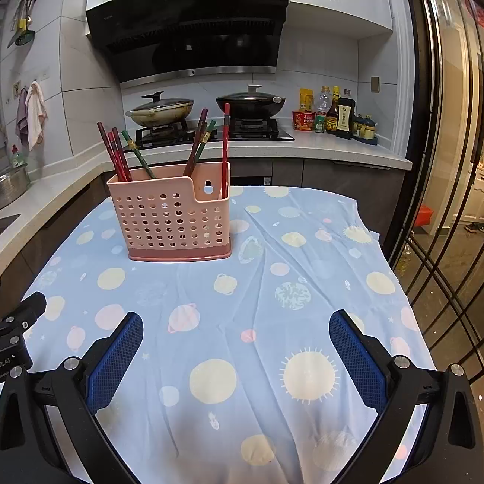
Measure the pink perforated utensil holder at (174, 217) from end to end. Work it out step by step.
Real span ≈ 15.9 cm
Edges: (165, 165), (175, 261)
Span in the image = sqrt((175 - 165)^2 + (261 - 165)^2) = 97 px
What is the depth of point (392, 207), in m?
0.91
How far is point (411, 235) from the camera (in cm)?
91.1
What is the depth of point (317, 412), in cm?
18.6
